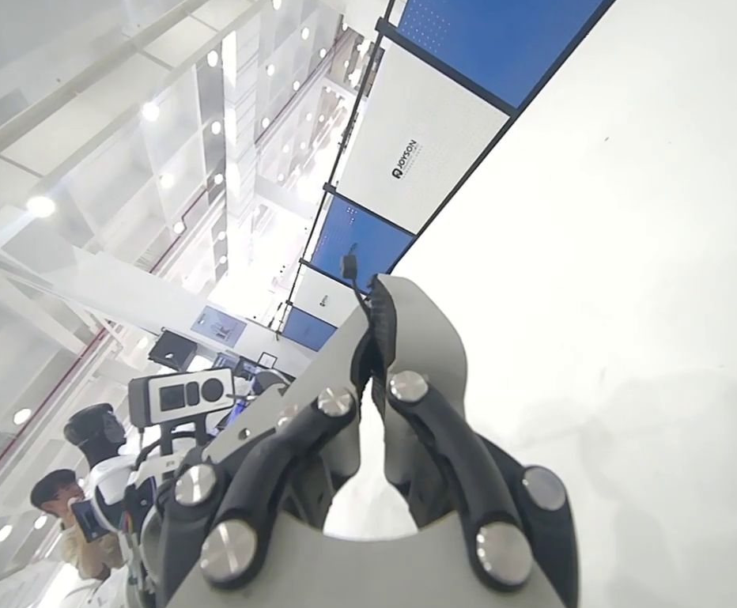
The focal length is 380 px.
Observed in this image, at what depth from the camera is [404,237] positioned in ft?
10.422

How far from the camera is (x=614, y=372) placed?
0.486 feet

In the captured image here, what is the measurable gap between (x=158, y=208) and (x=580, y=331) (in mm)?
7468

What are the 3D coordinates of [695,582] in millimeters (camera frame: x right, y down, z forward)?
(89, 76, 93)

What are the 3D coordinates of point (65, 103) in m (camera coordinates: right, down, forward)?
(-4.010, -2.662, 4.852)

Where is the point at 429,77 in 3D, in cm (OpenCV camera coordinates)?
(38.3, -135.8, 213.9)

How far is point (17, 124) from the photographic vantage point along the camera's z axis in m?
4.540

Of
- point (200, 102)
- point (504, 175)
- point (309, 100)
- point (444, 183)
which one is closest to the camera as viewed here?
point (504, 175)

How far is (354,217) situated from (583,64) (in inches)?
114.80

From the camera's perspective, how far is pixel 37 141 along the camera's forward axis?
4665 mm

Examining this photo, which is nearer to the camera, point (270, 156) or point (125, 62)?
point (125, 62)

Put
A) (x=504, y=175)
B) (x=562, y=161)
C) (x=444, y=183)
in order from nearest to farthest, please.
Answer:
(x=562, y=161)
(x=504, y=175)
(x=444, y=183)

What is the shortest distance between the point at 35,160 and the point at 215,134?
284.5 cm

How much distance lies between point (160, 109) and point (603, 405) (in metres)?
7.211

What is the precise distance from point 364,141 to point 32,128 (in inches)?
192.65

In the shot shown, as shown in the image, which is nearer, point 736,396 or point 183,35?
point 736,396

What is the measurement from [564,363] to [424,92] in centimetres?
244.6

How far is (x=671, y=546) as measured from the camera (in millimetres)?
101

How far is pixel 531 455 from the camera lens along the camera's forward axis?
171mm

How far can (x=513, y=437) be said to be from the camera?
0.188 m

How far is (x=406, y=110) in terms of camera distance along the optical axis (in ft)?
7.635

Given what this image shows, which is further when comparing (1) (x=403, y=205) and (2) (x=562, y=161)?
(1) (x=403, y=205)

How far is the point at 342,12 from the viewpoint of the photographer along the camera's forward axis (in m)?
7.413
